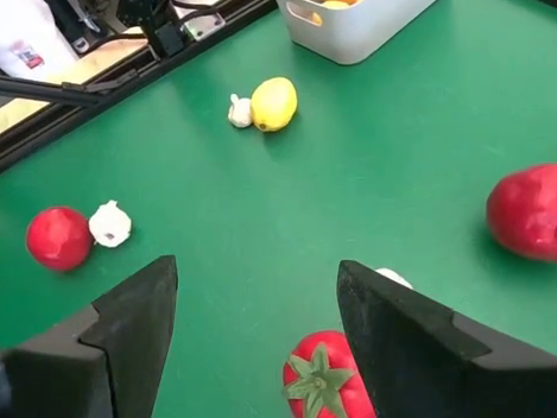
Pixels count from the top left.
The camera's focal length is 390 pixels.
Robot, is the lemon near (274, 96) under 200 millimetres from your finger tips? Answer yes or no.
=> No
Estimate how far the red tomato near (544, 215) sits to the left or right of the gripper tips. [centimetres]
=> Approximately 19.5 centimetres to the right.
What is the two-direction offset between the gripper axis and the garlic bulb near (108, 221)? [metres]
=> It's 0.135 metres to the left and 0.103 metres down.
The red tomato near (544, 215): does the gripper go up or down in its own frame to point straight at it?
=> In the tool frame, the vertical direction toward the red tomato near (544, 215) is down.
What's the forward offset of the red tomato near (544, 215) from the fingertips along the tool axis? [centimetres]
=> Around 13.1 centimetres to go.
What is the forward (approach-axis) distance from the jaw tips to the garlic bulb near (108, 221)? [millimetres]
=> 283 millimetres ahead.
